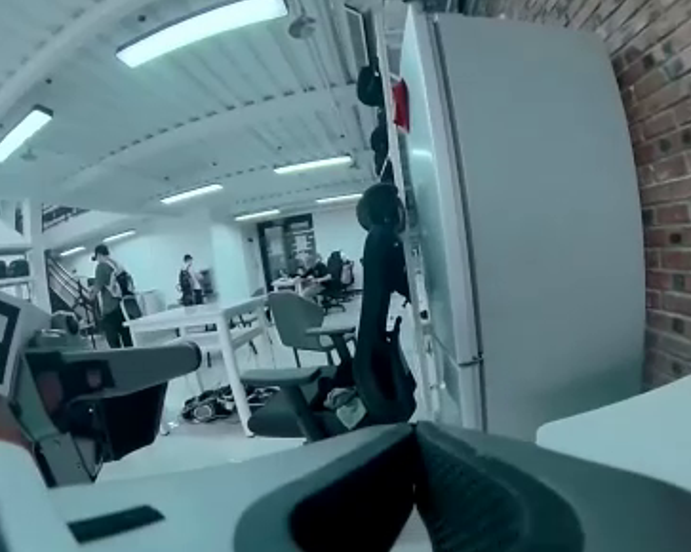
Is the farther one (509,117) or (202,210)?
(202,210)

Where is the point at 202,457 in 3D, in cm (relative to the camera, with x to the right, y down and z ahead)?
(-82.6, 97.0, 140.4)

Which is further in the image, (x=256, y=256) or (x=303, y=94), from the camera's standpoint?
(x=256, y=256)

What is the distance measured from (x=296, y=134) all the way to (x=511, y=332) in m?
3.83

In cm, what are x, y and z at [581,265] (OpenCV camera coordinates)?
(51.9, -2.8, 50.0)

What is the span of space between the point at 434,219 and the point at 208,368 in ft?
10.46

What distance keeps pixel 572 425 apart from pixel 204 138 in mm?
3971

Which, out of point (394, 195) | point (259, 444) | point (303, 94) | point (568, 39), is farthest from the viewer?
point (303, 94)

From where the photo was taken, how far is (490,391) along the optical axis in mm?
551

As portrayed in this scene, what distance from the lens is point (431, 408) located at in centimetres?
107.5

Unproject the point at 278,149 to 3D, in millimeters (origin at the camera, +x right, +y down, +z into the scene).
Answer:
(-965, -1739, 3897)

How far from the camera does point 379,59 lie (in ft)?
3.46

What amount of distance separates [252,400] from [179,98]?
2.94m

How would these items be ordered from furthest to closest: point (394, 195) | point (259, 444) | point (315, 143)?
point (315, 143) → point (259, 444) → point (394, 195)

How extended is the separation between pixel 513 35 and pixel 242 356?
11.519 ft

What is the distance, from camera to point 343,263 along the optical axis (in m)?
4.03

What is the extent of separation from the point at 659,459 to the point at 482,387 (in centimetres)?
45.0

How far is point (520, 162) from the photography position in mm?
511

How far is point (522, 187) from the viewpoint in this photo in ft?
1.69

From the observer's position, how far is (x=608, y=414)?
7.90 inches

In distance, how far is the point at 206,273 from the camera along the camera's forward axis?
4299 millimetres

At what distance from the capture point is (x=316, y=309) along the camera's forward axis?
175.6cm
